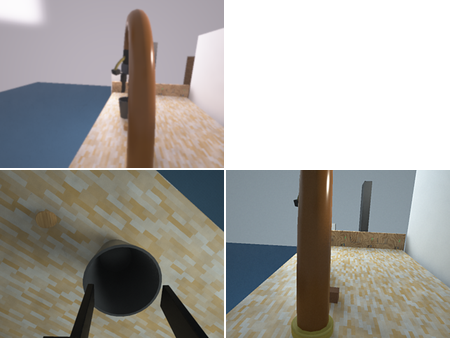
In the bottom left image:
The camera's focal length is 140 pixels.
Can you tell how far the cylinder at x=46, y=219 is from the camera in cm? Roughly is fine.

22 centimetres.

How far is pixel x=89, y=190 from pixel x=162, y=335 in cm? Roughly is fine.

34 centimetres.

Judging from the image, how far is pixel x=160, y=200 from the cylinder at x=46, y=219 in cm? Roughly is fine.

19 centimetres.

If I'm looking through this camera, how far away is pixel x=160, y=200 in cm? Roughly is fine.

24 centimetres.

Range to the cup at x=123, y=278 in cm? Roughly is fine.

25 centimetres.

Compute the depth of pixel x=99, y=232 in camera coordinates. [cm] Roughly is fine.

25 centimetres.

Which sits closer to the camera, pixel x=42, y=249 or pixel x=212, y=322, in this frame?

Pixel x=42, y=249.

How far apart, point to point, are pixel x=3, y=189 and the cup at x=123, y=278 in cm? Roughly is fine.

24 centimetres.

